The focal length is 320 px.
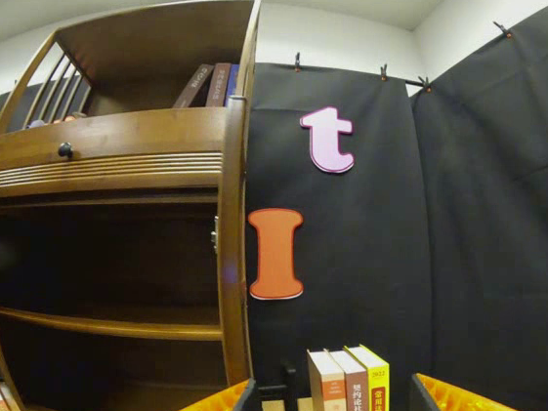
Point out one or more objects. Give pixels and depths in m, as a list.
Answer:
- wooden cabinet (112,170): 0.443 m

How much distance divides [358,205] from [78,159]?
0.886m

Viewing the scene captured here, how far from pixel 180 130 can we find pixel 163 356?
71.7 cm

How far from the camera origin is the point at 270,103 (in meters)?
1.127

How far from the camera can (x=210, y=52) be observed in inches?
32.54

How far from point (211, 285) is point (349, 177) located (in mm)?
635

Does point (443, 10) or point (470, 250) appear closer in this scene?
point (470, 250)

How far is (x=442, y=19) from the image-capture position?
1.835m

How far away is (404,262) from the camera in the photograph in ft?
3.351

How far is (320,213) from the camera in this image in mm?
1040

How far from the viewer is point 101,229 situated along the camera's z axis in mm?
801

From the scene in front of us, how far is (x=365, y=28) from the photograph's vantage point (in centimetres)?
217.5

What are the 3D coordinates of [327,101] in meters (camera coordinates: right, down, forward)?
(0.199, -0.479, 1.169)

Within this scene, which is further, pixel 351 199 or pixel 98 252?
pixel 351 199

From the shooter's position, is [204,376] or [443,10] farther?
[443,10]

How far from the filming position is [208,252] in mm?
824

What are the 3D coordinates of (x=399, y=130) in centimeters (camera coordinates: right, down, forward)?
(49.5, -36.0, 115.9)

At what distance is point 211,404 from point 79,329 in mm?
434
